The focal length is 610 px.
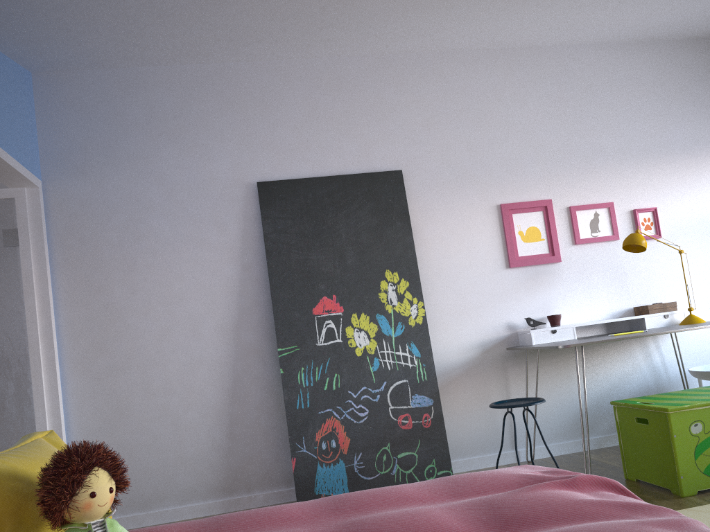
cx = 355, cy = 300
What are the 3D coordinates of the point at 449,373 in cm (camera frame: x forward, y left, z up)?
(402, -62, -48)

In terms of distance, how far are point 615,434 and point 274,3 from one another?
3.40 meters

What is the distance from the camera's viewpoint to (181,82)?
3.93m

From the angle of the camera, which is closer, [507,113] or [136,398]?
[136,398]

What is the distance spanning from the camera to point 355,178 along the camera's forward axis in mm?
4012

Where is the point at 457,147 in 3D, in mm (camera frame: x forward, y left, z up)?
(4183, -701, 1040)

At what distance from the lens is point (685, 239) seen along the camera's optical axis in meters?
4.39

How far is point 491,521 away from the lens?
4.61 feet

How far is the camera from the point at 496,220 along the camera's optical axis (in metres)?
4.18

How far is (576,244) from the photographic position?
13.9 ft

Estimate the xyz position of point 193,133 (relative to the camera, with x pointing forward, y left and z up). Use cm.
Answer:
(391, 103, 106)

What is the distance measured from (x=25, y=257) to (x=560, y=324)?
3.40 metres

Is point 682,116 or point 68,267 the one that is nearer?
point 68,267

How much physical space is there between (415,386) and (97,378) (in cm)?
193

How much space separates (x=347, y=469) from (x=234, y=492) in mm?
711

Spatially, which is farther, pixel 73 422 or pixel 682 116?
pixel 682 116

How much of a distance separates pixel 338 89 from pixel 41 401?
2658 millimetres

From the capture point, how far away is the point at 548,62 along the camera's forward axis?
435 centimetres

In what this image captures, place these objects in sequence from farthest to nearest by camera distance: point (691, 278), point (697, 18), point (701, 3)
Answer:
point (691, 278) > point (697, 18) > point (701, 3)

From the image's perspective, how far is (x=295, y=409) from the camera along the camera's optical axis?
3.68 meters

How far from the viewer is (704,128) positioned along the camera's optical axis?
450 centimetres

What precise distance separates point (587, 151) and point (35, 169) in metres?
3.62

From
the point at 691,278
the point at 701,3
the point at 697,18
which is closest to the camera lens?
the point at 701,3
